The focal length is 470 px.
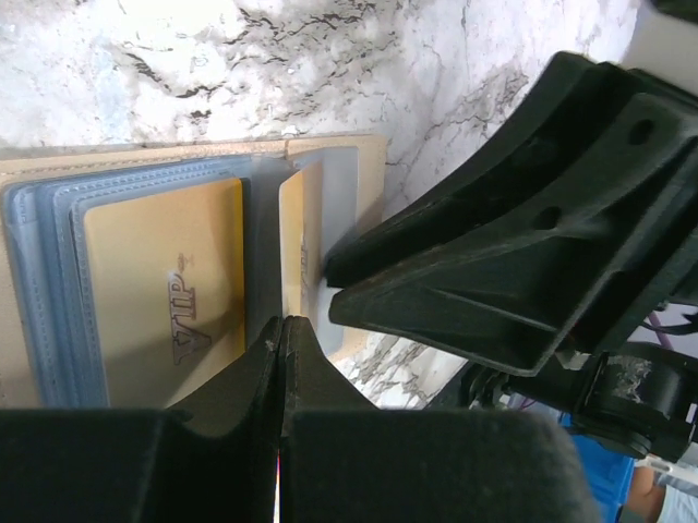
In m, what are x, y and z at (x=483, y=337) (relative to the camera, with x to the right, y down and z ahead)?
(0.052, 0.030, 0.189)

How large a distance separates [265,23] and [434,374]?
0.262 m

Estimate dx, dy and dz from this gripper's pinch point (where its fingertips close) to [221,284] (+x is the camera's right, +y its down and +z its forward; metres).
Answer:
(-0.019, -0.013, -0.004)

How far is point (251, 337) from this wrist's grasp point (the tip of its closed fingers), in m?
0.020

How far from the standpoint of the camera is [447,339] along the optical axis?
0.609 ft

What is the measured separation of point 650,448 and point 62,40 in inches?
17.27

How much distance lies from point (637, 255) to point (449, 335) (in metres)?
0.068

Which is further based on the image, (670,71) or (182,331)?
(670,71)

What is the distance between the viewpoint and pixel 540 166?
0.180 m

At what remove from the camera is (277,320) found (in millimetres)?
137

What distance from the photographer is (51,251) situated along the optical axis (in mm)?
101

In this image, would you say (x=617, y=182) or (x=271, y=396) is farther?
(x=617, y=182)

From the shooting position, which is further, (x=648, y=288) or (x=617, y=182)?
(x=648, y=288)

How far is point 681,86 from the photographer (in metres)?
0.161

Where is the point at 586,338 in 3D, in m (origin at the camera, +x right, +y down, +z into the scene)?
(0.087, 0.029, 0.182)

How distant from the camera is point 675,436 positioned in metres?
0.356

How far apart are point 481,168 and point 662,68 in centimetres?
6.4

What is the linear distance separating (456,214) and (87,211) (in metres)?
0.131

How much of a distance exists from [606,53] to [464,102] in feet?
0.973

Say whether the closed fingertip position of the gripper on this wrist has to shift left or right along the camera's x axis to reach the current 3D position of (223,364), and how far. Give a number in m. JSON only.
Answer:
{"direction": "left", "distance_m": 0.021}

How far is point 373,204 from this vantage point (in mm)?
217

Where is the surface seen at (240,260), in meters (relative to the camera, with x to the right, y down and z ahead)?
(-0.035, 0.000, 0.149)

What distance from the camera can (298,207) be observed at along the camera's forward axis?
15.8 centimetres

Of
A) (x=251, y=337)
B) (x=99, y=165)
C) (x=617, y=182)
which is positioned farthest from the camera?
(x=251, y=337)

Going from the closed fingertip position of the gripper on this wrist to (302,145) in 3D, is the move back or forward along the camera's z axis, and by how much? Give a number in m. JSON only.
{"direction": "forward", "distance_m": 0.026}

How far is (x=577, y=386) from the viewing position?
0.408 metres

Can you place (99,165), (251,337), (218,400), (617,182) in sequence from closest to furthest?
1. (218,400)
2. (99,165)
3. (617,182)
4. (251,337)
